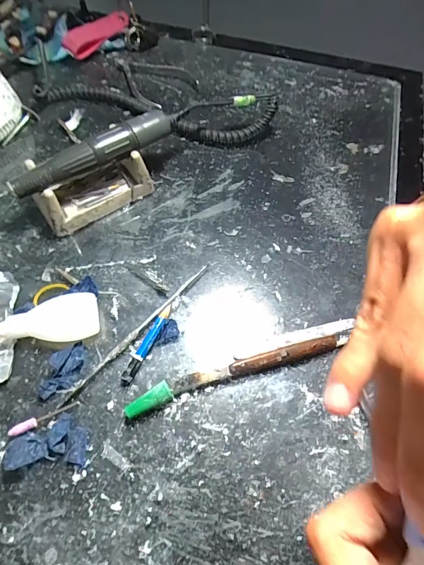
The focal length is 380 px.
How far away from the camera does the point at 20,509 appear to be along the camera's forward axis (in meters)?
0.23

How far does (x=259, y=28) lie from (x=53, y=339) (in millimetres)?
852

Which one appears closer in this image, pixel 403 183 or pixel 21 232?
pixel 21 232

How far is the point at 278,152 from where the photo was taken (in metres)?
0.39

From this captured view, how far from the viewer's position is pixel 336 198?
36.6 centimetres

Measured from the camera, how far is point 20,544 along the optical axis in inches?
8.80

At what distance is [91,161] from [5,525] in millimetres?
266

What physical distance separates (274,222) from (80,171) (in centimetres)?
17.7

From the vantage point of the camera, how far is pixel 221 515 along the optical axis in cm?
23.6

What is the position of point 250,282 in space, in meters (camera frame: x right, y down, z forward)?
(0.033, 0.000, 0.318)

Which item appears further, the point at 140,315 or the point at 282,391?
the point at 140,315

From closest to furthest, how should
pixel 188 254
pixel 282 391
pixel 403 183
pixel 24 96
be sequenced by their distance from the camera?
pixel 282 391
pixel 188 254
pixel 403 183
pixel 24 96

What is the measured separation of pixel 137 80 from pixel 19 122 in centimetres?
14.6

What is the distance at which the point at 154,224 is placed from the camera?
0.34 meters

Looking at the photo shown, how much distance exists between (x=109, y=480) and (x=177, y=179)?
0.869 feet

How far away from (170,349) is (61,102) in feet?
1.04

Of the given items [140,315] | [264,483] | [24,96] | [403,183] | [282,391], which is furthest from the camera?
[24,96]

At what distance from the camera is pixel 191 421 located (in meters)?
0.26

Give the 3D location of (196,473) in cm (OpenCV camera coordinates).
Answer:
(-1.0, 12.5, 24.6)

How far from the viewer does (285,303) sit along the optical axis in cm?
30.8

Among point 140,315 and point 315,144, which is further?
point 315,144

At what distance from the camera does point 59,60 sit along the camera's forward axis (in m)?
0.46

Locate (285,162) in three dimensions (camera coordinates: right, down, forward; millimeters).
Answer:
(75, -123, 385)
